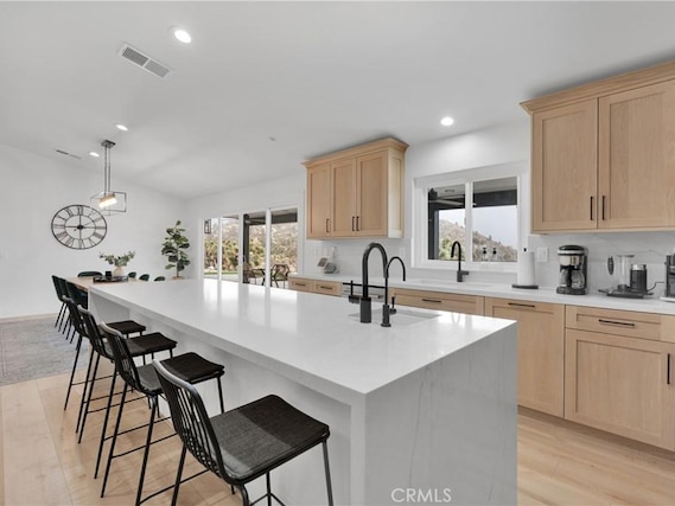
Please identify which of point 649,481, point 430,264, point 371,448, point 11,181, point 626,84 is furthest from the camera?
point 11,181

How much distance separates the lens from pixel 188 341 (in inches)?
92.3

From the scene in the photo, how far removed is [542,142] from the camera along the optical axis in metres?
2.66

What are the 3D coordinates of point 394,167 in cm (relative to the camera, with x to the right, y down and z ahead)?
(63, -94, 384)

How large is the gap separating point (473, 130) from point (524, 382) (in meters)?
2.32

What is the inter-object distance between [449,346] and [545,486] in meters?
1.32

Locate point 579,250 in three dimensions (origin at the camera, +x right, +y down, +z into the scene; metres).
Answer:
(1.82, -0.02, 2.59)

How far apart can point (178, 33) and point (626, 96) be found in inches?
127

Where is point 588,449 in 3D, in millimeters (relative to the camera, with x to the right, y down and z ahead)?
(1571, 1229, 2152)

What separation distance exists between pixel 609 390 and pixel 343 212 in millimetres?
2930

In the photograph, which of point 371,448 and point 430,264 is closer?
point 371,448

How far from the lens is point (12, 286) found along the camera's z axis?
20.6ft

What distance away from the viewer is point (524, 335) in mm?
2553

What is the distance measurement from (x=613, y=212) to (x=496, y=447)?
1.91 metres

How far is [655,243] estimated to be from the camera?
2432 millimetres

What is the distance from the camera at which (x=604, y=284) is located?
2.64 metres

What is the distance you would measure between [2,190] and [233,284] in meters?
6.00

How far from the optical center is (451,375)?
1.11m

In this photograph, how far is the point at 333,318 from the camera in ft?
5.60

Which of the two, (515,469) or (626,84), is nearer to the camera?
(515,469)

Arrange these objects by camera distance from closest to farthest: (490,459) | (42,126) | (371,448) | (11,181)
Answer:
(371,448) < (490,459) < (42,126) < (11,181)

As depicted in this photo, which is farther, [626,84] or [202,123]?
[202,123]

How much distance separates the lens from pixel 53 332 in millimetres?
5254
